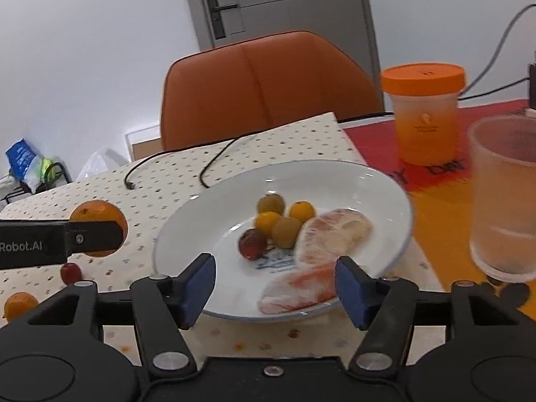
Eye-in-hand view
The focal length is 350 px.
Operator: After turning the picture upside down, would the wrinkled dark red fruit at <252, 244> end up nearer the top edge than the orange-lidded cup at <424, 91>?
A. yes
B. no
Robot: A
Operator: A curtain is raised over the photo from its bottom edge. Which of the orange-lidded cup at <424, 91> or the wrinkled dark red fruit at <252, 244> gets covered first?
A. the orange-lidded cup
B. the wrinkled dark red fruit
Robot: B
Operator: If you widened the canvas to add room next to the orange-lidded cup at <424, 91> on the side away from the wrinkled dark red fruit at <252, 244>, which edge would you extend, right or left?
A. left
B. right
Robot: B
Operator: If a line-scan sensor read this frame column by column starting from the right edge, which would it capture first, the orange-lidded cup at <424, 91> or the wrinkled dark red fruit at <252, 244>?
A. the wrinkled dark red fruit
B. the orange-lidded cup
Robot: B
